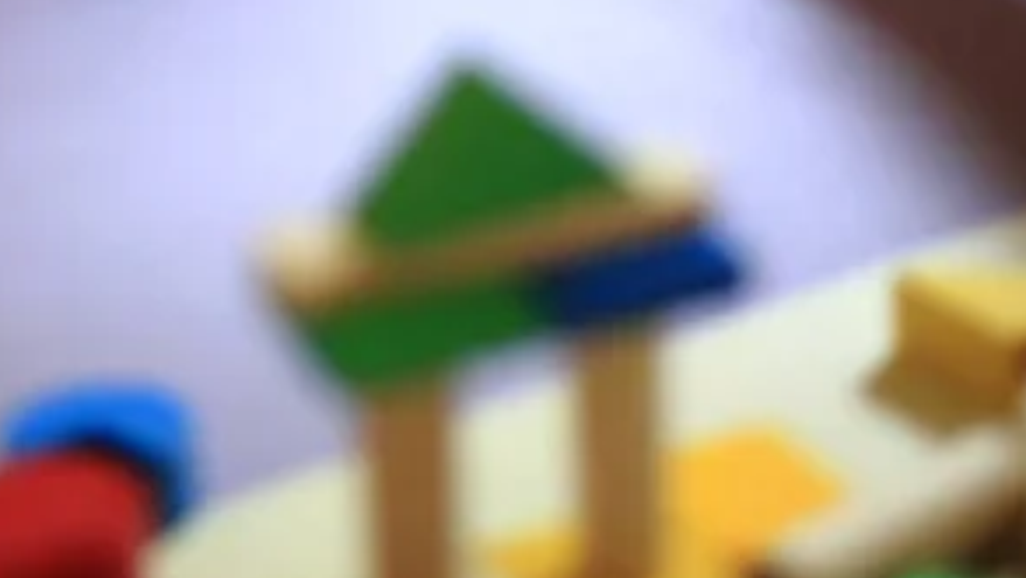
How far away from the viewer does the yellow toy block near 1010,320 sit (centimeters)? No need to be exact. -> 88
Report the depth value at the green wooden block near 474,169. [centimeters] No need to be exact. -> 72
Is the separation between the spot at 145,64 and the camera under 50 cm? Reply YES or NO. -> NO
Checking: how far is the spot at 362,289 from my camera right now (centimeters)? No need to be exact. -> 71
